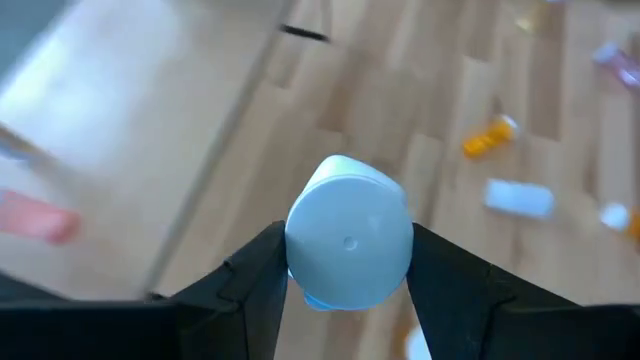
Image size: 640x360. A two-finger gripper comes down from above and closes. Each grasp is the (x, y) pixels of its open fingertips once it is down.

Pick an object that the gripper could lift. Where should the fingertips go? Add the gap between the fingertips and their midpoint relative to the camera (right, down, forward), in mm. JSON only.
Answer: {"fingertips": [[513, 173], [516, 232]], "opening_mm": 73, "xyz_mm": [221, 22, 368]}

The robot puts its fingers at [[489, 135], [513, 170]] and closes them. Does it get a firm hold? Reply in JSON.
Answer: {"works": false, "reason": "finger_hits_object"}

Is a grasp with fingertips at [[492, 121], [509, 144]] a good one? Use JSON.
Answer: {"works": true}

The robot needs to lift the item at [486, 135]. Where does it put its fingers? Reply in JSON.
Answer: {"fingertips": [[479, 115], [511, 157]]}

